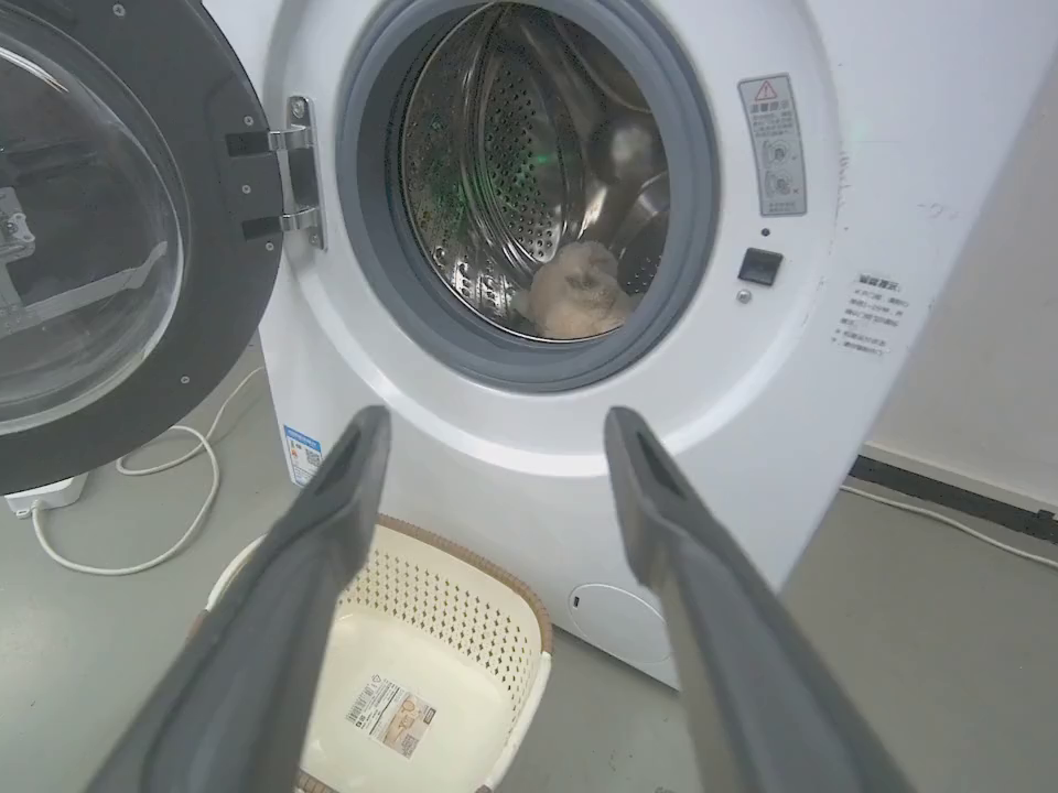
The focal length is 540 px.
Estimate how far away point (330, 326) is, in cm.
58.8
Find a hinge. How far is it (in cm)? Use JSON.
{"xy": [291, 141], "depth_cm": 48.7}
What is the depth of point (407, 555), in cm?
59.2
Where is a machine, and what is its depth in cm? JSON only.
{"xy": [546, 210], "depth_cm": 81.0}
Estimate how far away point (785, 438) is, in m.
0.375
